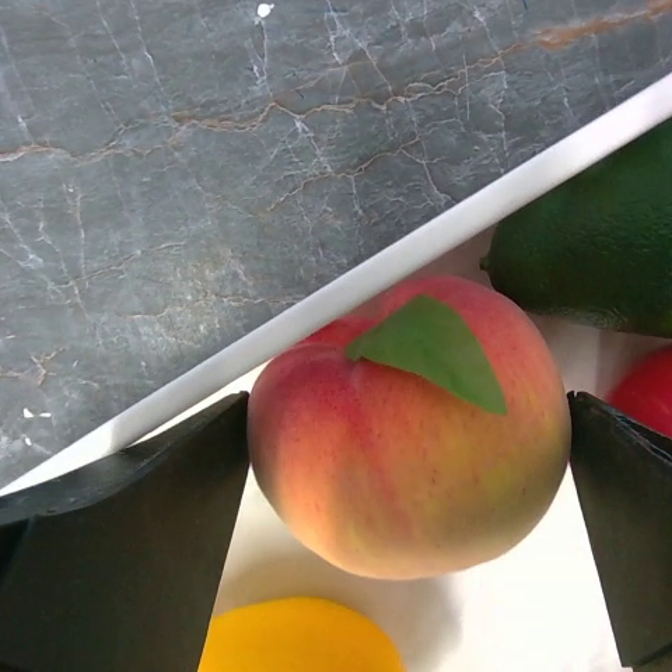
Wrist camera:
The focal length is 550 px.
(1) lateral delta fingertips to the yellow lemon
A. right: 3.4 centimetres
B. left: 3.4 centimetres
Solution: B. left: 3.4 centimetres
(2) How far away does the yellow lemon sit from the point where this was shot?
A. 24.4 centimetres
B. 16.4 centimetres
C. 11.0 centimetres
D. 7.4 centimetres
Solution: B. 16.4 centimetres
